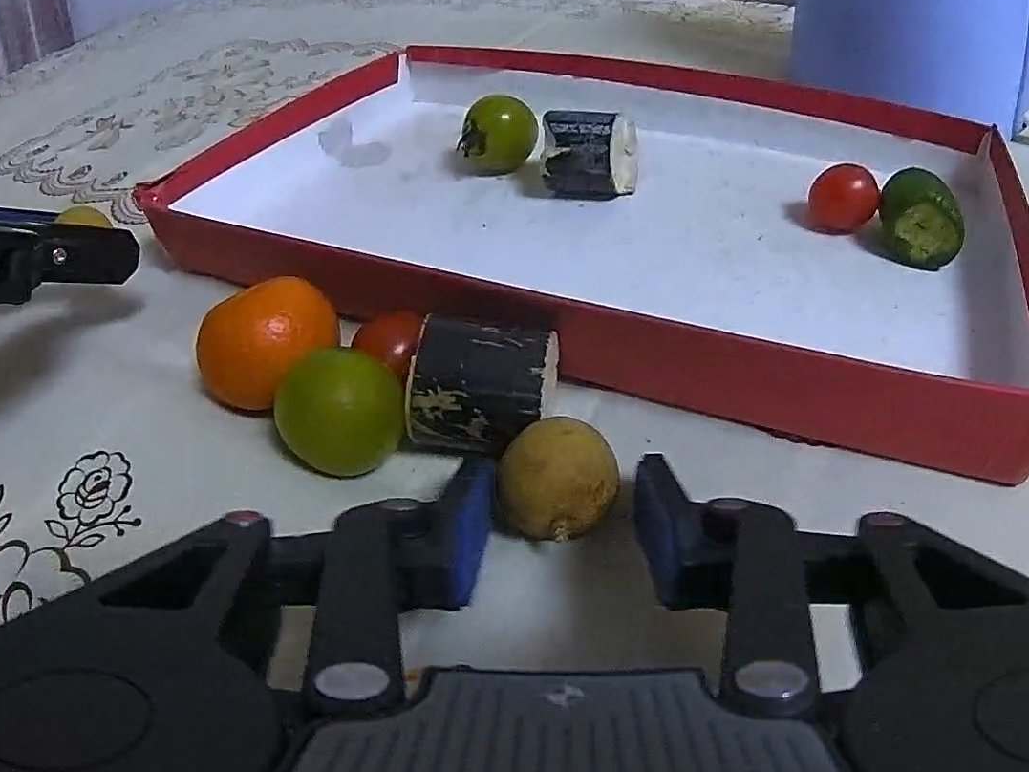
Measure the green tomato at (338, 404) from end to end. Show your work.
Physical size ~ 3.3 cm
Endpoints: (338, 346), (338, 478)
Size in the image = 478 - 346 = 132 px
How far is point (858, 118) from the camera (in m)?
0.303
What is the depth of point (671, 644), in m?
0.134
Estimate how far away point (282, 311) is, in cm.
18.6
